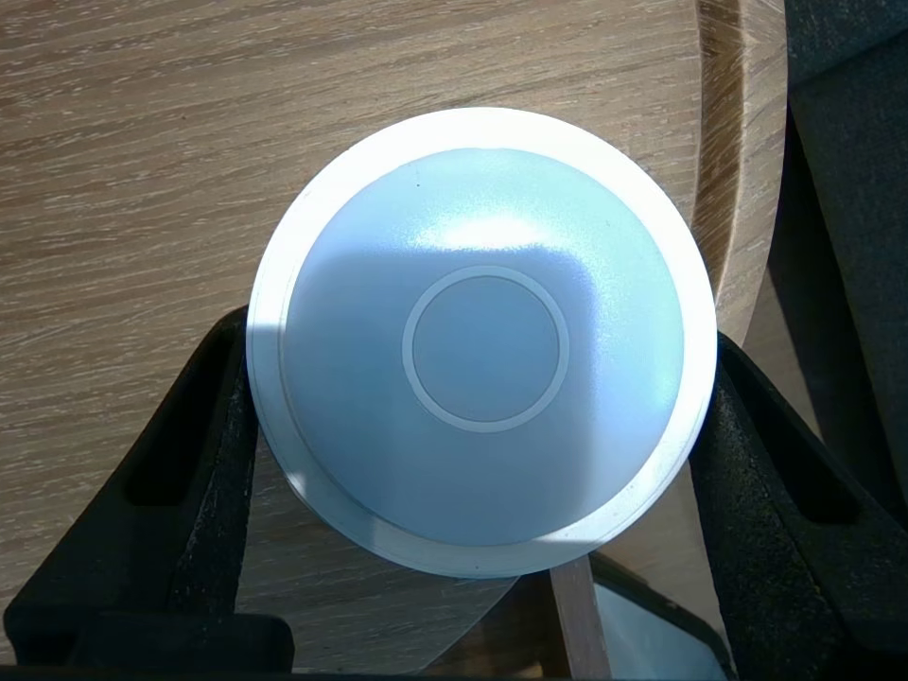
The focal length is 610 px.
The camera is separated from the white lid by 8.8 cm.
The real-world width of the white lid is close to 6.8 cm.
